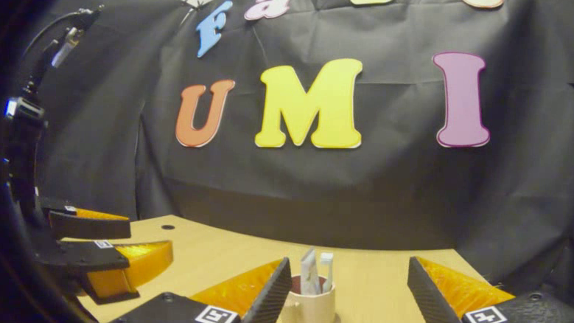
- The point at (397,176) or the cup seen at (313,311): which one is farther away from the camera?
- The point at (397,176)
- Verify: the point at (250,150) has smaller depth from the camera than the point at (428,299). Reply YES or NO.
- NO
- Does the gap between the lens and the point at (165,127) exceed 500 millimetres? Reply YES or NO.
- YES
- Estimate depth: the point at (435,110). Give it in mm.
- About 532 millimetres
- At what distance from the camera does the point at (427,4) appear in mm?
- About 563 millimetres
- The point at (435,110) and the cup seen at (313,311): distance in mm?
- About 603 millimetres
